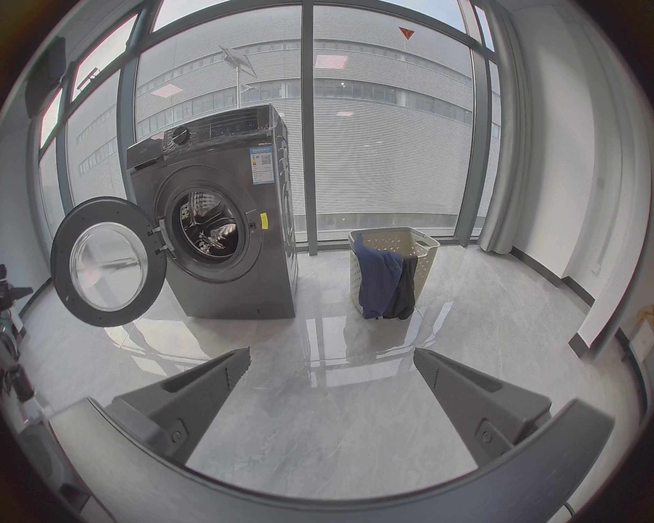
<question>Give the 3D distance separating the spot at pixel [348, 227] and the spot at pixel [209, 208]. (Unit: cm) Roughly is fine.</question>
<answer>103 cm.</answer>
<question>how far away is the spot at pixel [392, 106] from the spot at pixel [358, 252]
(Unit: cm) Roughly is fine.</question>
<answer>123 cm.</answer>
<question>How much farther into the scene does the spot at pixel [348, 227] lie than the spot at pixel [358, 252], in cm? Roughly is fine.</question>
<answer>84 cm.</answer>
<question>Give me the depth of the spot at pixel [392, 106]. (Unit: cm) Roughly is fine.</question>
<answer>99 cm.</answer>
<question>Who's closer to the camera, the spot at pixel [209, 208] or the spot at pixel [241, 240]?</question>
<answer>The spot at pixel [241, 240].</answer>
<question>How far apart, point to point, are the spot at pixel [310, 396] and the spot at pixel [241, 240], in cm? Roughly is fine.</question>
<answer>58 cm.</answer>
